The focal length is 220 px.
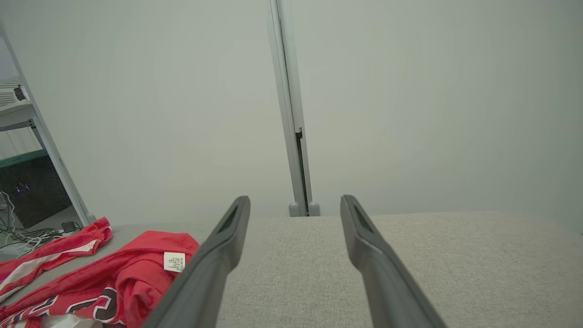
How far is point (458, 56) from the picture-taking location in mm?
545

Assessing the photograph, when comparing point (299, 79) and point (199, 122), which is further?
point (199, 122)

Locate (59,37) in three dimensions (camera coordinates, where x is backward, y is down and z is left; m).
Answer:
(-0.702, -0.485, 0.773)

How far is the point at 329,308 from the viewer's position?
9.52 inches

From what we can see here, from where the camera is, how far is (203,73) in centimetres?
67.8

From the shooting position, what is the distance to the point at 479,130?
0.597 m

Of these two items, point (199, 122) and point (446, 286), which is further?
point (199, 122)

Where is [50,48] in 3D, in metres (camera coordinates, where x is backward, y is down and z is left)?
(-0.723, -0.461, 0.831)

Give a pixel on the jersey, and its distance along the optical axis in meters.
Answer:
(128, 273), 0.238 meters

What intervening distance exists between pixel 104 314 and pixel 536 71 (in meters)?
0.953

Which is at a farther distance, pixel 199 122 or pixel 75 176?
pixel 75 176

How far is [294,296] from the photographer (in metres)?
0.262

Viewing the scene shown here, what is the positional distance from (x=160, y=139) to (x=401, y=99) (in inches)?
30.99

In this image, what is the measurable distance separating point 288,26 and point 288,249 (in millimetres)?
581

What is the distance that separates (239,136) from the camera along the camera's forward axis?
2.404ft

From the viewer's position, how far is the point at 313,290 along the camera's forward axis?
268 mm

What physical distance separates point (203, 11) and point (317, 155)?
520 millimetres

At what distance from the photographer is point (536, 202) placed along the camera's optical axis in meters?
0.635
